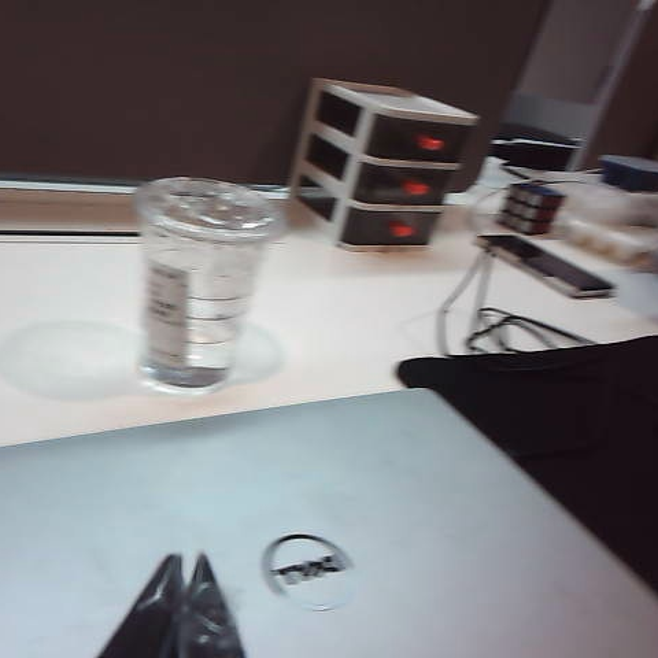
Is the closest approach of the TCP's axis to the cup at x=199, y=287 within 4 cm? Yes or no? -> No
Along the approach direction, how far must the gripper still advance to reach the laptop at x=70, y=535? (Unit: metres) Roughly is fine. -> Approximately 0.13 m
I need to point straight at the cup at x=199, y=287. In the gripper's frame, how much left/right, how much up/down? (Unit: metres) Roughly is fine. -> 0.02 m to the left, 0.07 m down
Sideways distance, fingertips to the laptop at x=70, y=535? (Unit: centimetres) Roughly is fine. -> 7 cm to the left
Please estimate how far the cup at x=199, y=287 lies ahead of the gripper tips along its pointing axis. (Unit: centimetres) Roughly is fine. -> Approximately 27 cm
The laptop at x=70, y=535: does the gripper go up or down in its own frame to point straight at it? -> Down
